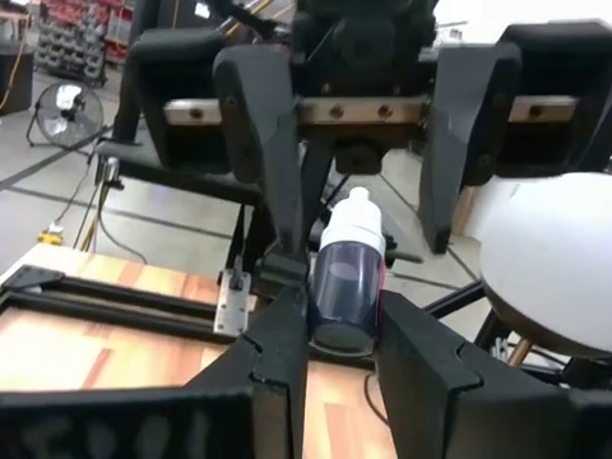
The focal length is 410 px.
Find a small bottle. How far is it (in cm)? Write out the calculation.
Position in the image: (349, 262)
Edge pixels: (315, 266), (384, 275)
Size in the image = √((384 − 315)² + (275 − 266)²) = 70 px
True size ≈ 1.7 cm
Depth = focal length × true size / size in the image = 410 × 1.7 / 70 = 10.0 cm
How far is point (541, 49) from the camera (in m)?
0.149
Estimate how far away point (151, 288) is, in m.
0.691
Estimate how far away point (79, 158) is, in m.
3.376
